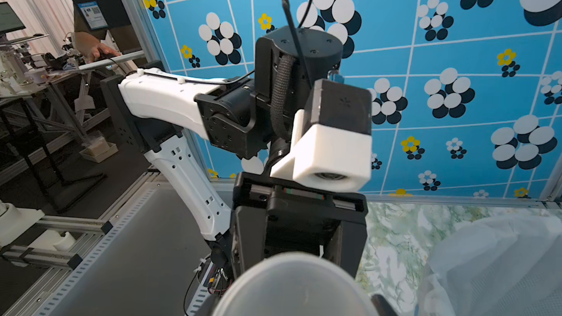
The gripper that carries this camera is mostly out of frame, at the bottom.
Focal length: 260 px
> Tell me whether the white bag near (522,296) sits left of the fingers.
No.
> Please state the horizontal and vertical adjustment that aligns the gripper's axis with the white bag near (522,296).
Move the gripper 29.2 centimeters to the right and 19.6 centimeters down.
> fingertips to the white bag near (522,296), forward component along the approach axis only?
Looks like 15.8 centimeters.
